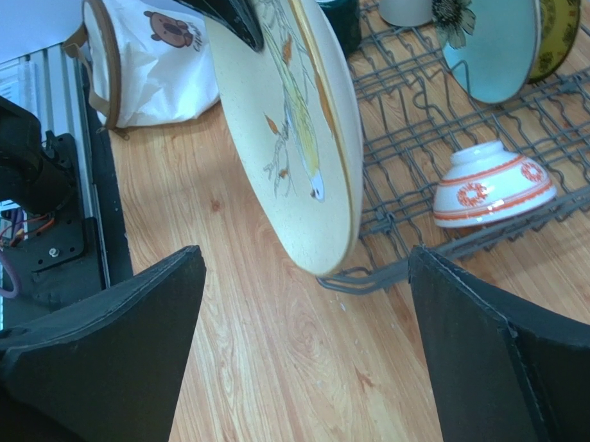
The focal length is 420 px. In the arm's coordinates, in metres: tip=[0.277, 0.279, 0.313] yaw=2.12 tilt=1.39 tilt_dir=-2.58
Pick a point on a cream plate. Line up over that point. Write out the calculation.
Cream plate: pixel (285, 85)
Spot straight below the gripper: (336, 372)
Gap right in the picture ~ -0.016 m
Gap up in the picture ~ 0.128 m
Picture right, in the arm's axes = (cos(yaw), sin(yaw)) = (cos(2.12), sin(2.12)) = (-0.522, 0.853)
Picture up, in the arm's axes = (-sin(yaw), cos(yaw)) = (-0.853, -0.522)
Move = gap right * picture right + gap up * picture up = -0.016 * (-0.522, 0.853) + 0.128 * (-0.853, -0.522) = (-0.101, -0.080) m
Target = tip + move = (0.277, 0.279) + (-0.101, -0.080) = (0.176, 0.199) m
Length of the move = sqrt((-0.101)**2 + (-0.080)**2) = 0.129 m
Lined up before moving (within 0.02 m)? 0.129 >= 0.02, so no
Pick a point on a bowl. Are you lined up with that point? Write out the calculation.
Bowl: pixel (496, 184)
Spot straight below the gripper: (336, 372)
Gap right in the picture ~ 0.149 m
Gap up in the picture ~ 0.135 m
Picture right, in the arm's axes = (cos(yaw), sin(yaw)) = (cos(2.12), sin(2.12)) = (-0.522, 0.853)
Picture up, in the arm's axes = (-sin(yaw), cos(yaw)) = (-0.853, -0.522)
Move = gap right * picture right + gap up * picture up = 0.149 * (-0.522, 0.853) + 0.135 * (-0.853, -0.522) = (-0.193, 0.057) m
Target = tip + move = (0.277, 0.279) + (-0.193, 0.057) = (0.084, 0.336) m
Length of the move = sqrt((-0.193)**2 + 0.057**2) = 0.201 m
Lined up (within 0.02 m)? 0.201 >= 0.02, so no
